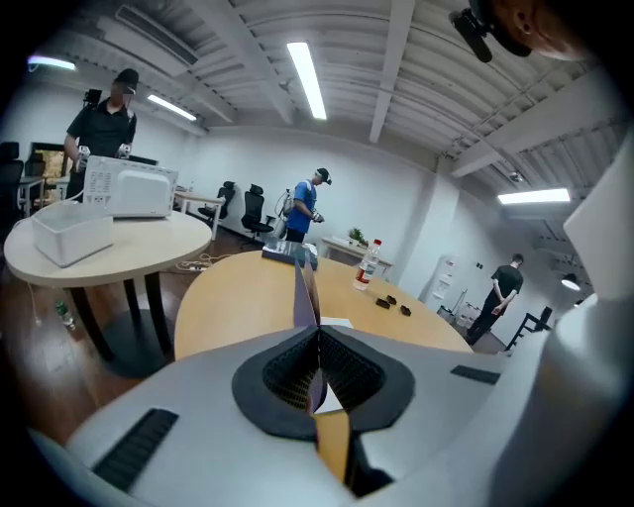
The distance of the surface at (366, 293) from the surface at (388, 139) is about 3.09 meters.
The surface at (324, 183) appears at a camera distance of 2.71 meters.
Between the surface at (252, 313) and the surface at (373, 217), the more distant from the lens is the surface at (373, 217).
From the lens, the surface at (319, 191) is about 2.75 meters away.
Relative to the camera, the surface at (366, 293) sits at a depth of 0.62 meters.
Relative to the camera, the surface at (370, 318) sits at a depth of 0.43 meters.
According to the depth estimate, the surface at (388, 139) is 2.28 meters from the camera.
